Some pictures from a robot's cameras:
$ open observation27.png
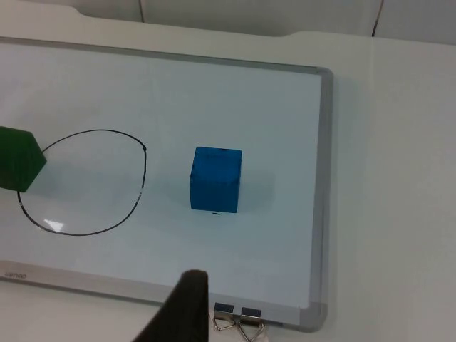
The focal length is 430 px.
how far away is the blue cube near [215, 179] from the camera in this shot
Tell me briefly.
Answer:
16.9 inches.
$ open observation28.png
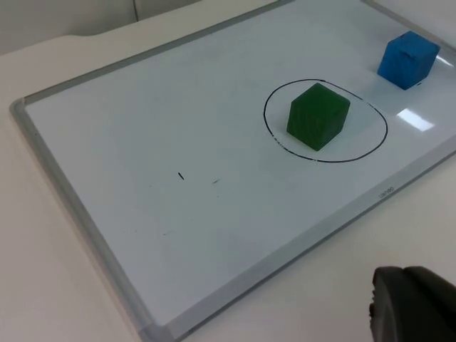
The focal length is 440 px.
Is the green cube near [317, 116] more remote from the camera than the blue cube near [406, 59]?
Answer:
No.
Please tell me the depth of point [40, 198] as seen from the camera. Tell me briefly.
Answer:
Roughly 18.7 inches from the viewpoint.
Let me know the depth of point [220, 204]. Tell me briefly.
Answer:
Looks like 18.5 inches.
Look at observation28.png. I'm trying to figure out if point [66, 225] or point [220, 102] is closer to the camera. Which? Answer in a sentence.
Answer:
Point [66, 225] is nearer.
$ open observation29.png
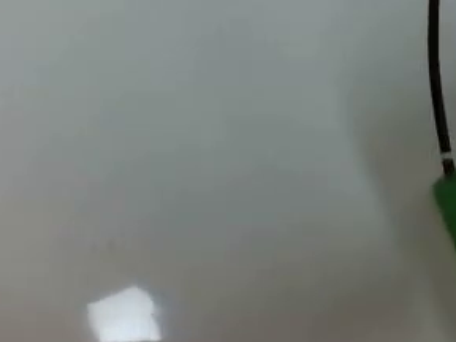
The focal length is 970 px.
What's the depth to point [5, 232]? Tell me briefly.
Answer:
Somewhere near 5.4 inches.
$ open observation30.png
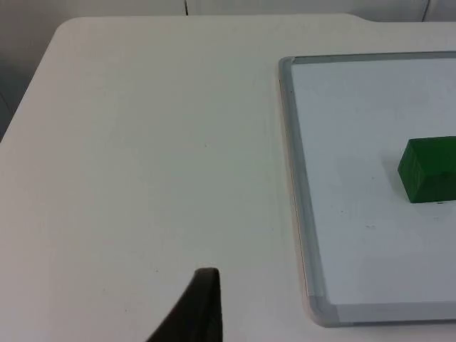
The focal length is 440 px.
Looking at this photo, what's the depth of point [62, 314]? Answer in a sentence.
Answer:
I'd say 15.5 inches.
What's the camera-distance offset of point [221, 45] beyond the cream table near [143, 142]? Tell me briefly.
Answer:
5.0 inches farther.
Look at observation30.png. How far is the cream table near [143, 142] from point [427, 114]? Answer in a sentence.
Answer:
I get 13.9 inches.
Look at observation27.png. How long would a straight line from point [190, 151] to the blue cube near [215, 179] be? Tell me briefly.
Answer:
Close to 4.2 inches.
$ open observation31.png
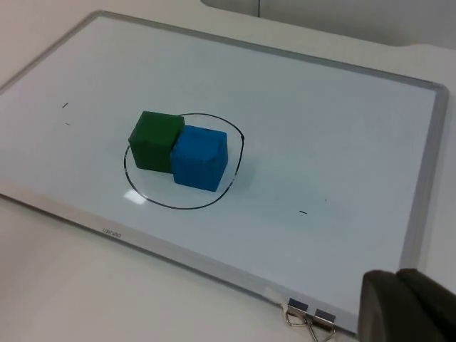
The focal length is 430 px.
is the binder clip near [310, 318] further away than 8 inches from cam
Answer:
Yes.
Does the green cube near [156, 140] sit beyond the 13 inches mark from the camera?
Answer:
Yes.
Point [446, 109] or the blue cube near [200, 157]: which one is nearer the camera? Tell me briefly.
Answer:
The blue cube near [200, 157], I think.
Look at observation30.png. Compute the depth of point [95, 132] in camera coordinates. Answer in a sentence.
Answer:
It's roughly 21.4 inches from the lens.
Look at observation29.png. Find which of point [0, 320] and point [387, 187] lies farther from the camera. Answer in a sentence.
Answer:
Point [387, 187] is deeper.
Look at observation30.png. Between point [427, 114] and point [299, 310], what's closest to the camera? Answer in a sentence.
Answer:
Point [299, 310] is in front.
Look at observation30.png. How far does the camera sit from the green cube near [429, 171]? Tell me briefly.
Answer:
Looks like 16.6 inches.
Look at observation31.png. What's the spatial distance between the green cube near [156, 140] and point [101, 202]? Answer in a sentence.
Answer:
It's about 3.7 inches.
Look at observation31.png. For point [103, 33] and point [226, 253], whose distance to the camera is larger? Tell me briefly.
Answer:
Probably point [103, 33].
